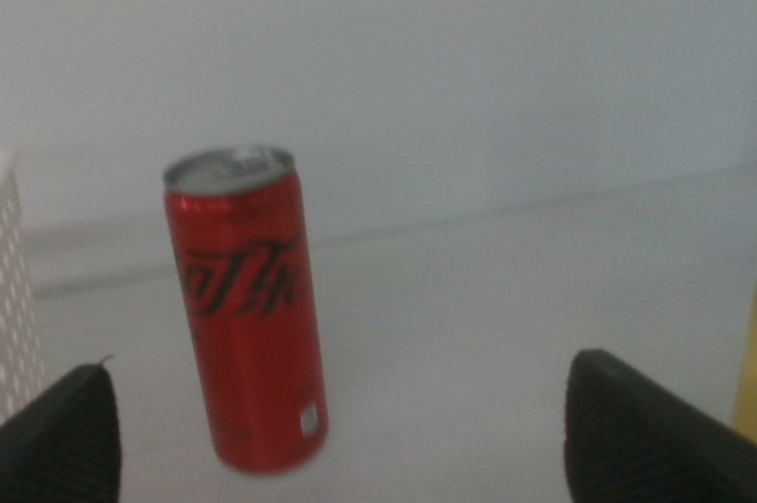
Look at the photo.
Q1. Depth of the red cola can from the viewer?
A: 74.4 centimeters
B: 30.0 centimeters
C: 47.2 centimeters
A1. B

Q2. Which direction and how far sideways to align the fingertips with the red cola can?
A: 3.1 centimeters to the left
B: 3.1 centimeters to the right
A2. A

